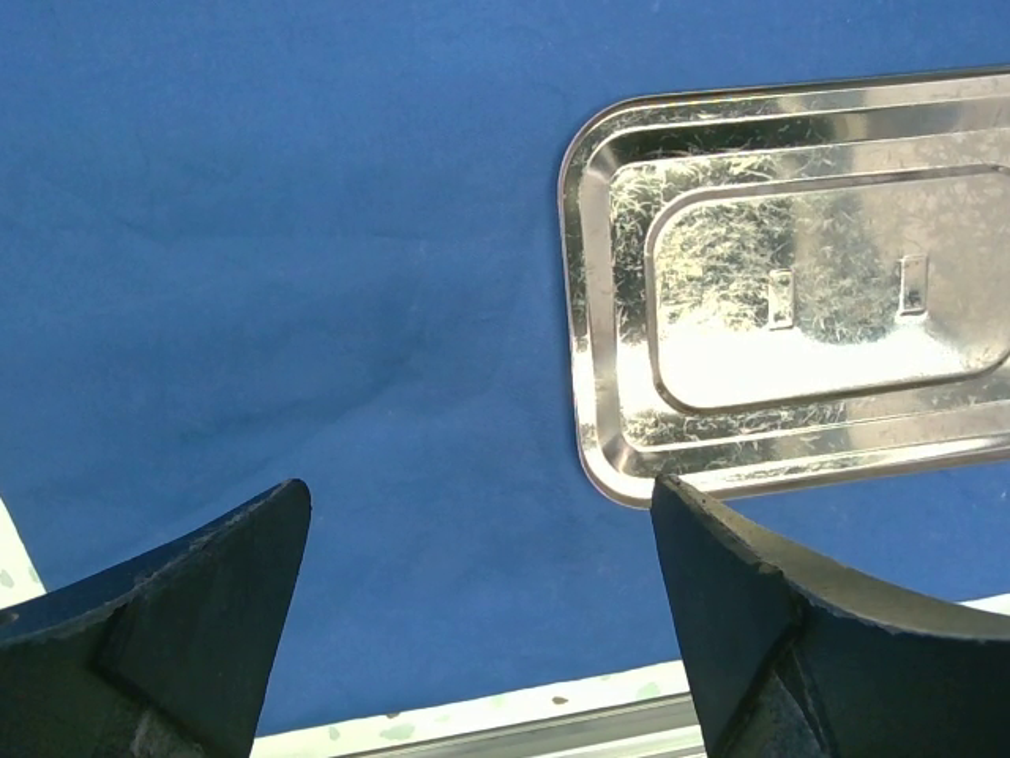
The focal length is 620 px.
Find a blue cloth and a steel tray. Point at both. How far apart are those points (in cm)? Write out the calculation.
Blue cloth: at (281, 256), depth ~ 23.2 cm
Steel tray: at (786, 253), depth ~ 25.3 cm
Difference in the image plane ~ 20.1 cm
Depth difference = 25.3 - 23.2 = 2.1 cm
Straight-line distance = sqrt(difference in the image plane**2 + depth difference**2) = sqrt(20.1**2 + 2.1**2) = 20.2 cm
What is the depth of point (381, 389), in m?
0.25
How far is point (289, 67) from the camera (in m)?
0.22
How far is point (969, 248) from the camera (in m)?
0.26
